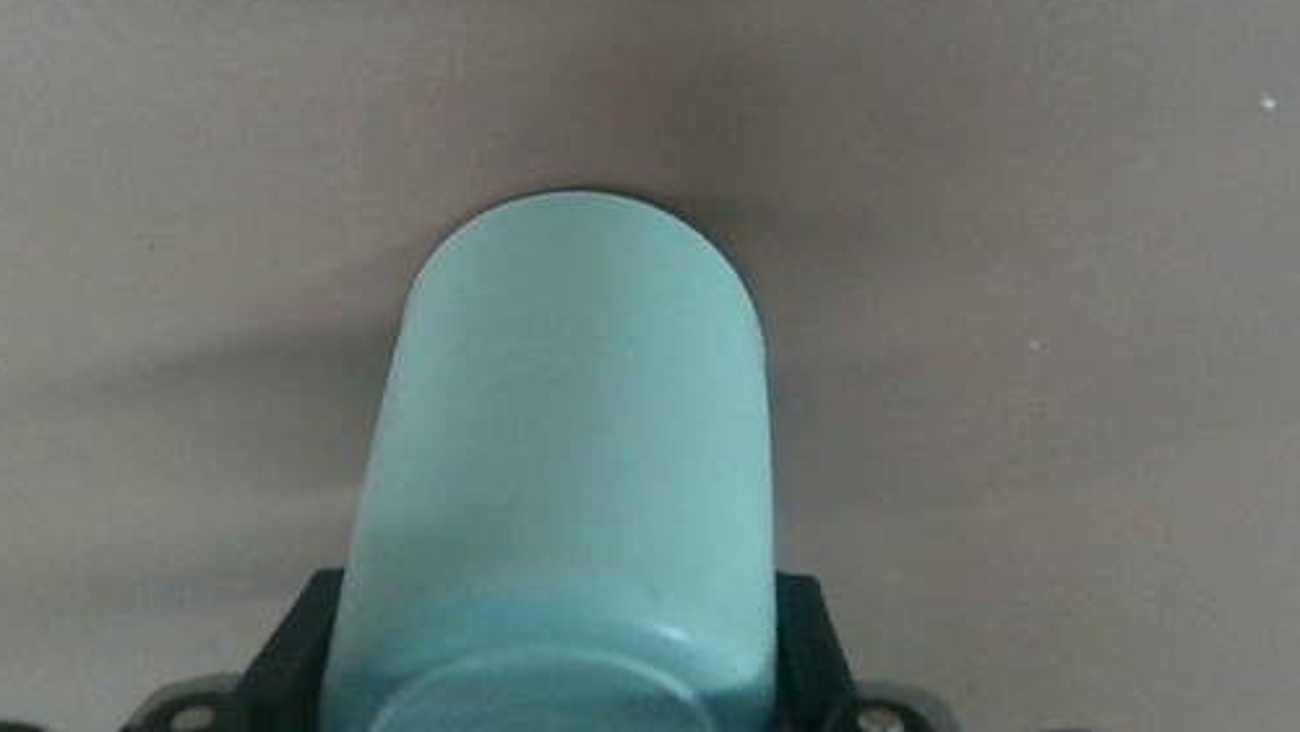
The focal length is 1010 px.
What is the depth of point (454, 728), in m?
0.116
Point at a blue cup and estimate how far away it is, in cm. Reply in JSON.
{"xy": [548, 694], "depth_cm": 11.5}
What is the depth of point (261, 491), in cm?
20.4
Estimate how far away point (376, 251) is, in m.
0.180
